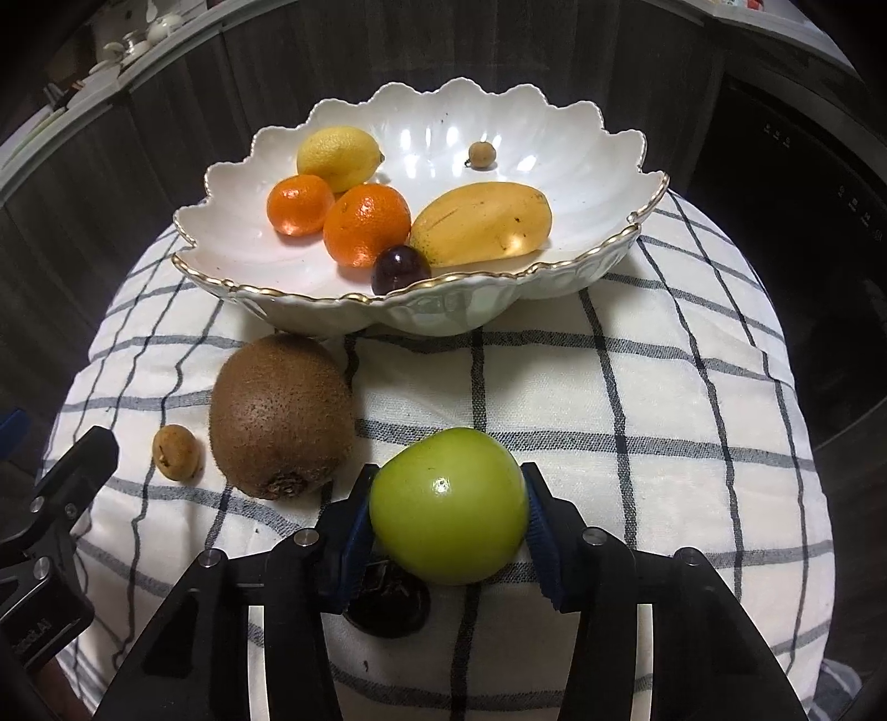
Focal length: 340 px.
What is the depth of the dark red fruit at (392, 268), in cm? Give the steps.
Real span: about 2.5 cm
Edges: (371, 277), (423, 257)
Apparent span = sqrt((423 - 371)^2 + (277 - 257)^2) = 56 px
Distance from the camera = focal length * real span / apparent span = 340 * 2.5 / 56 = 15.2 cm
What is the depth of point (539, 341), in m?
0.158
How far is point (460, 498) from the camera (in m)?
0.081
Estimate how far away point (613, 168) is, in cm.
16.1
